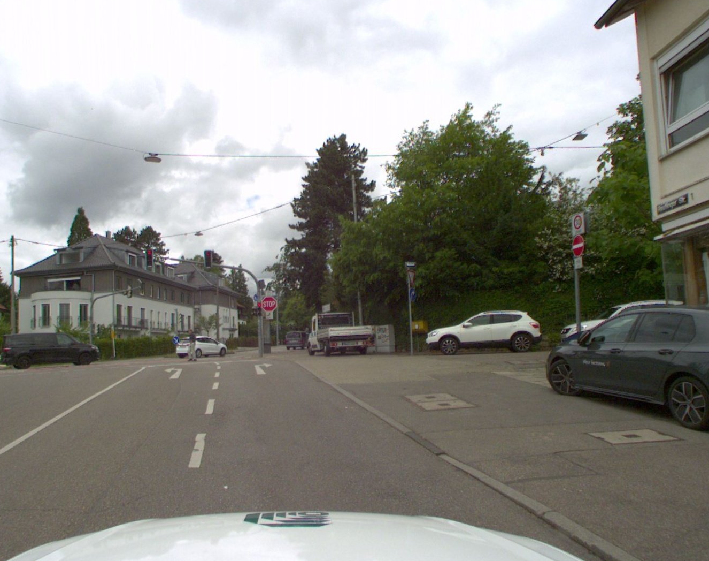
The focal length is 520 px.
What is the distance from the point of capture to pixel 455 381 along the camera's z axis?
11.3 metres

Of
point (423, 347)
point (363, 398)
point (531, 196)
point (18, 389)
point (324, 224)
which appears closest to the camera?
point (363, 398)

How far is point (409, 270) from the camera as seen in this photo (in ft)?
76.3

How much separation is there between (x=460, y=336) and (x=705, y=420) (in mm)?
14176

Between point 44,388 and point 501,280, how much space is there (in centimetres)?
1812

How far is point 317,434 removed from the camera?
6666 mm

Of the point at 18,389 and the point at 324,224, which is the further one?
the point at 324,224

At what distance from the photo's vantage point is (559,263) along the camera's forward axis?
22.5 meters

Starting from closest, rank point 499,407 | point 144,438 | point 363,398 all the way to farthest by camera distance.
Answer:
point 144,438 < point 499,407 < point 363,398

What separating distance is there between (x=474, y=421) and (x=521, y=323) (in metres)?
13.9

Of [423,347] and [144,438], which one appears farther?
[423,347]

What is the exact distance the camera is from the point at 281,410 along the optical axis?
839 centimetres

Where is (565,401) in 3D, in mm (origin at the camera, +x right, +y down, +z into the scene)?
(3242, 1889, 8606)

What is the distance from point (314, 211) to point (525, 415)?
1276 inches

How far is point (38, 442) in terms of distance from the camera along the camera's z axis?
6.07 metres

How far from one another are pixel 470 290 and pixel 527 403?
15.9 m

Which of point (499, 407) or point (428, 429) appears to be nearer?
point (428, 429)

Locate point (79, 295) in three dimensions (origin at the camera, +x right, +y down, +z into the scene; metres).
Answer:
(-28.81, 1.49, 50.74)

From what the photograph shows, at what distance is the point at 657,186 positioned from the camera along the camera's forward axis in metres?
10.6

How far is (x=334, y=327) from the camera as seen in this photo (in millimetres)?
27277

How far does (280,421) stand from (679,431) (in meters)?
4.87

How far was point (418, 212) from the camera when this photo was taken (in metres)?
24.0

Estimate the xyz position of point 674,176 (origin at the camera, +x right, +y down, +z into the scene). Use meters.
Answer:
(5.56, -1.77, 10.28)
